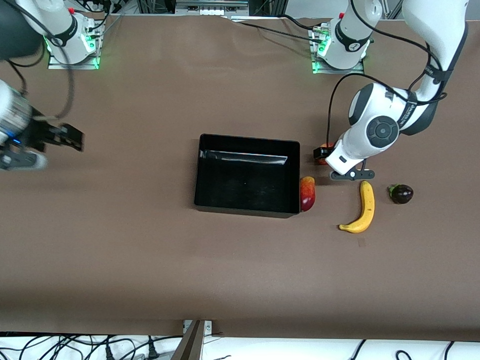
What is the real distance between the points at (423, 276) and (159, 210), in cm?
85.5
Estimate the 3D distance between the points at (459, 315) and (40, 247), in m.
1.301
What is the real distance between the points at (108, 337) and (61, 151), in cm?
63.3
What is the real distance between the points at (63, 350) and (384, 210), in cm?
108.5
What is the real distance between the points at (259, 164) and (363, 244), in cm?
42.0
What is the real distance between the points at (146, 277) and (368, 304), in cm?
67.8
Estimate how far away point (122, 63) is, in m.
1.264
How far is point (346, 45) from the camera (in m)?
1.163
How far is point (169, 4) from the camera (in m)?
2.330
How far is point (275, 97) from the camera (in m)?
1.215
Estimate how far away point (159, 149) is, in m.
1.149
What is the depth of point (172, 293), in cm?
99.5
